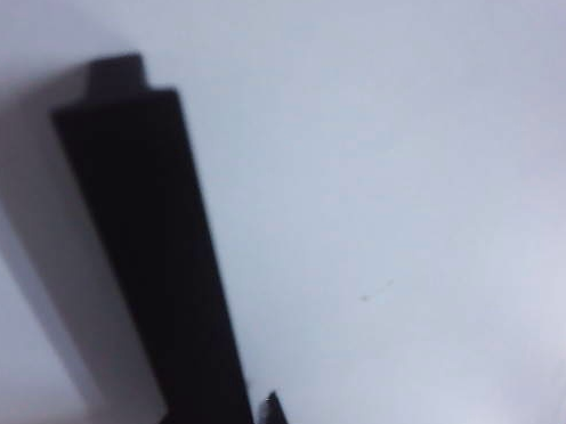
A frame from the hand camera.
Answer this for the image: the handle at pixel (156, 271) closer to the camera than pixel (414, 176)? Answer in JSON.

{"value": true}

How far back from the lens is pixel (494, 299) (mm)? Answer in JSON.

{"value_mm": 130}

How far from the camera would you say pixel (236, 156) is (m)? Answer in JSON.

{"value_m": 0.090}

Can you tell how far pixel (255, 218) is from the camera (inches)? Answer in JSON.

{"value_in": 3.9}

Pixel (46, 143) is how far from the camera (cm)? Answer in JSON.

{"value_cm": 7.8}

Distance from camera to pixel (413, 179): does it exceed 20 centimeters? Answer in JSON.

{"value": false}

